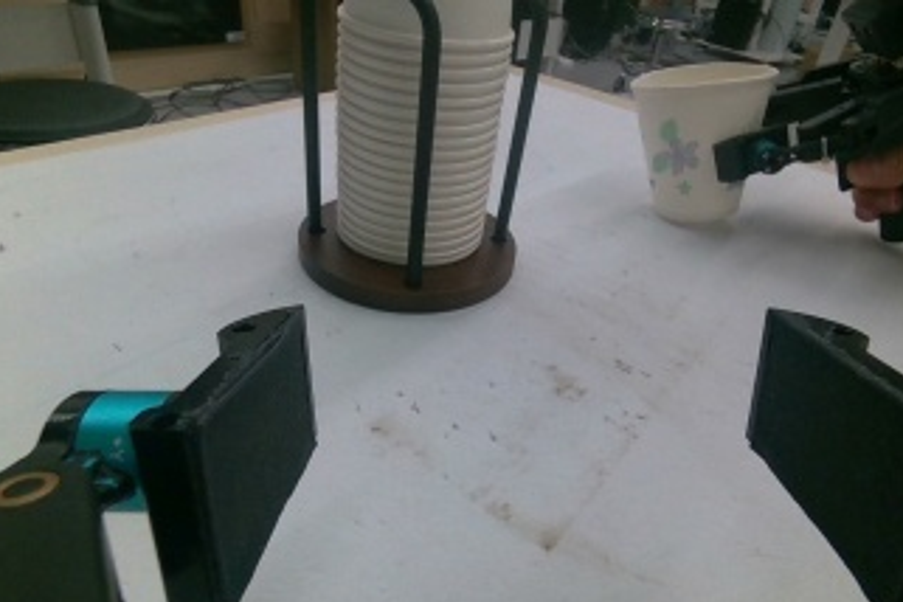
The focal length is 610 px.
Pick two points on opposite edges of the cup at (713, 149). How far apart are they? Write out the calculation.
Physical span: about 9.8 cm
Endpoints: (701, 66), (723, 219)
Apparent span = sqrt((723 - 701)^2 + (219 - 66)^2) = 155 px
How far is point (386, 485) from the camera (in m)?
0.20
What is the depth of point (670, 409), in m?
0.24
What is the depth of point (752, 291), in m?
0.33
